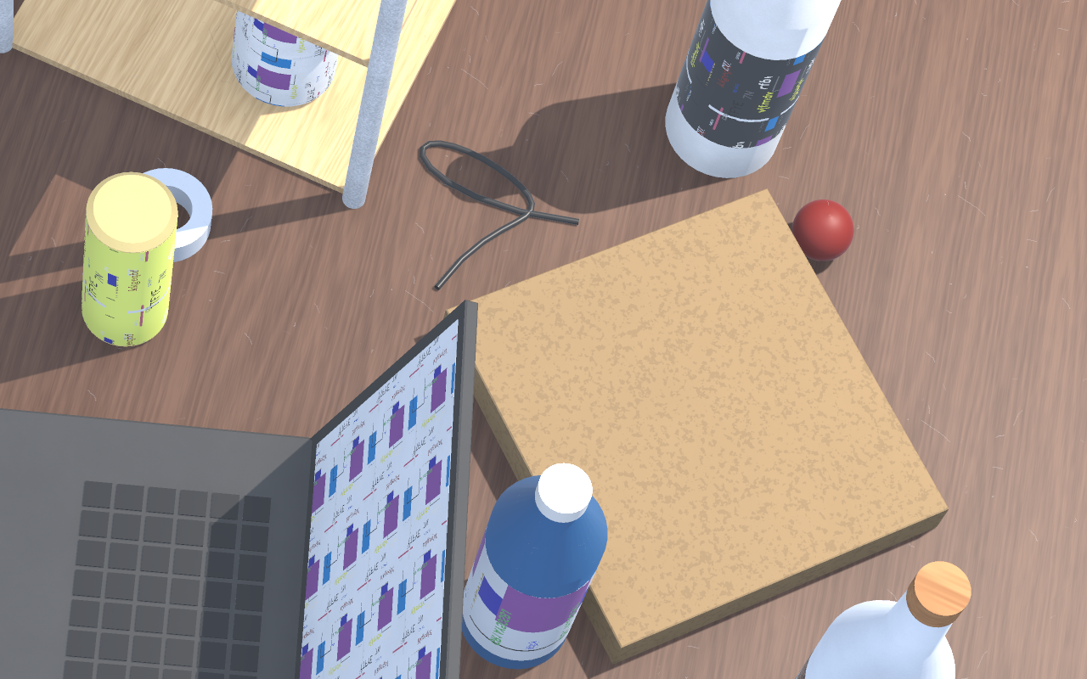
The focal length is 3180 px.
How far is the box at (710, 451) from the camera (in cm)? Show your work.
True span ≈ 24.5 cm
Opposite edges: (622, 243), (772, 596)
Apparent span = √((772 - 622)² + (596 - 243)²) = 384 px
Depth = focal length × true span / apparent span = 3180 × 24.5 / 384 = 202.9 cm
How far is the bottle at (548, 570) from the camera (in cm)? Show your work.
True span ≈ 6.5 cm
Opposite edges: (481, 542), (587, 587)
Apparent span = √((587 - 481)² + (587 - 542)²) = 115 px
Depth = focal length × true span / apparent span = 3180 × 6.5 / 115 = 179.7 cm
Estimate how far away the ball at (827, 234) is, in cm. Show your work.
True span ≈ 3.8 cm
Opposite edges: (809, 203), (839, 255)
Apparent span = √((839 - 809)² + (255 - 203)²) = 60 px
Depth = focal length × true span / apparent span = 3180 × 3.8 / 60 = 201.4 cm
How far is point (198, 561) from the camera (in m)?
1.89
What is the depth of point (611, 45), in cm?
210.3
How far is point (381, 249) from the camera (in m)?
2.01
